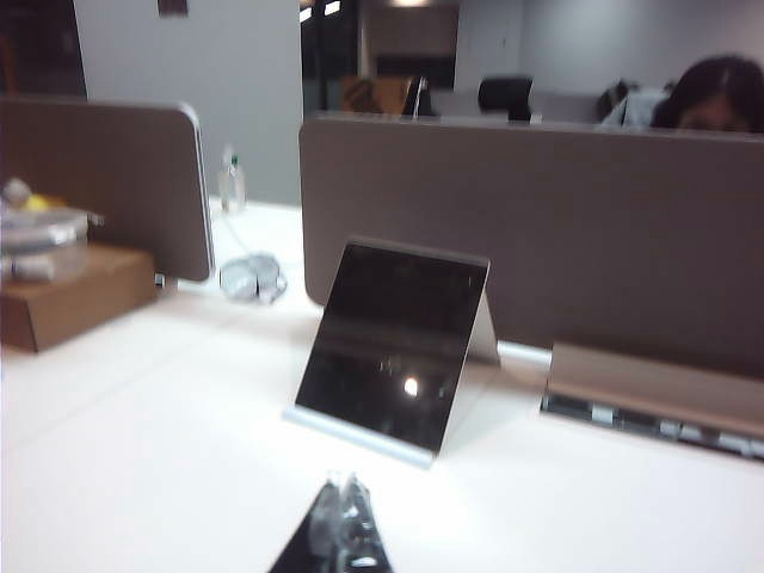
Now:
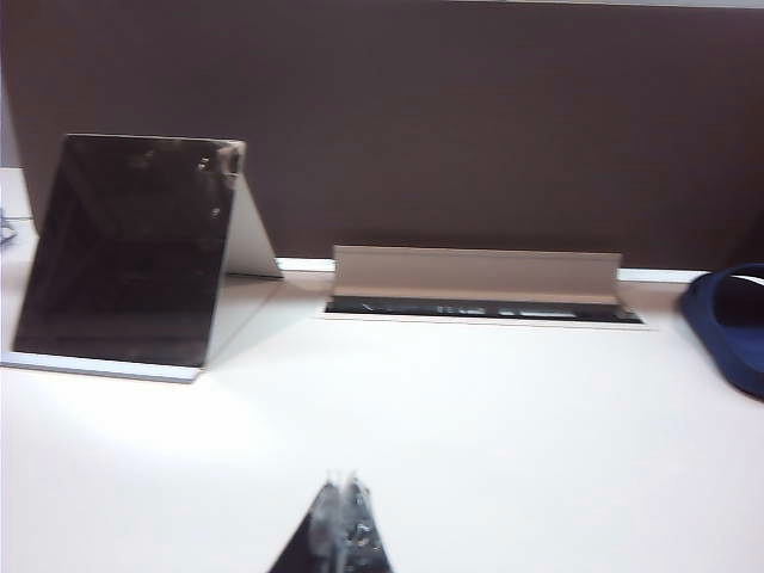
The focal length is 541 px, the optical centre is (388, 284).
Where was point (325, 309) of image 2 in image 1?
[539, 407]
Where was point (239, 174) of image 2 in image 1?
[482, 292]
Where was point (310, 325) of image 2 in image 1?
[526, 423]
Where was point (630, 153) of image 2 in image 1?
out of view
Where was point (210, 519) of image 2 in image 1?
out of view
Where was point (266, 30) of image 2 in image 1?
[517, 155]
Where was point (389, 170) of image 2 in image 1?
[618, 281]
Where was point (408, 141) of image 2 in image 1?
[642, 257]
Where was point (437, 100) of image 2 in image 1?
[678, 224]
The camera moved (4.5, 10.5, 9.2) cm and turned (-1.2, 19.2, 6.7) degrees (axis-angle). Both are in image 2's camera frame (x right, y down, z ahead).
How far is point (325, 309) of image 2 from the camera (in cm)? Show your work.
In image 1: (539, 407)
Lens distortion: small
Corrected for the turn = (539, 407) rotated by (1.2, -19.2, -6.7) degrees = (366, 383)
Shift in y = 383 − 309 = 74 px
Pixels from centre = 383 − 284 = 99 px
Depth = (focal length × move down − pixels from centre × move ahead) ÷ shift = (541 × 10.5 − 99 × 9.2) ÷ 74 = (5680.5 − 910.8) ÷ 74 = 4769.7 ÷ 74 = 64.5 cm
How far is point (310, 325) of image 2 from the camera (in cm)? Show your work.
In image 1: (526, 423)
Lens distortion: small
Corrected for the turn = (526, 423) rotated by (1.2, -19.2, -6.7) degrees = (356, 401)
Shift in y = 401 − 325 = 76 px
Pixels from centre = 401 − 284 = 117 px
Depth = (focal length × move down − pixels from centre × move ahead) ÷ shift = (541 × 10.5 − 117 × 9.2) ÷ 76 = (5680.5 − 1076.4) ÷ 76 = 4604.1 ÷ 76 = 60.6 cm
